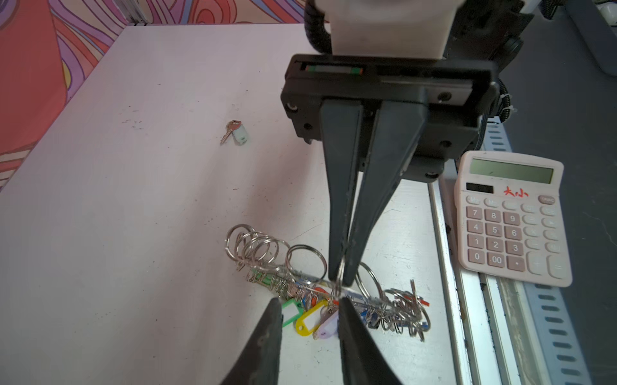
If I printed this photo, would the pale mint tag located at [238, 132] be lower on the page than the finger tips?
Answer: No.
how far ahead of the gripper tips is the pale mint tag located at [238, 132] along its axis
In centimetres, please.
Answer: 32.2 centimetres.
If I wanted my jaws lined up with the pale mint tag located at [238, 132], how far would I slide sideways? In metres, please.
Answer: 0.125 metres left.
